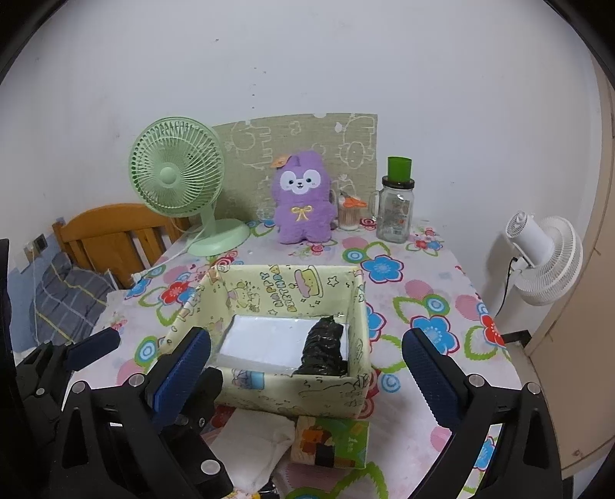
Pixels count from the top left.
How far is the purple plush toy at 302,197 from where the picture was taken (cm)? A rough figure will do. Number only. 49
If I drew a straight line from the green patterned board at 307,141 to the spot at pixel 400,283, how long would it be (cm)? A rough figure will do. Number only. 40
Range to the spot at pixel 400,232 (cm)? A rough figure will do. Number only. 48
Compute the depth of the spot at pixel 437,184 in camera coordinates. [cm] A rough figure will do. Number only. 55
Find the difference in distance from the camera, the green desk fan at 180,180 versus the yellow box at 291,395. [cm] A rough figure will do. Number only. 20
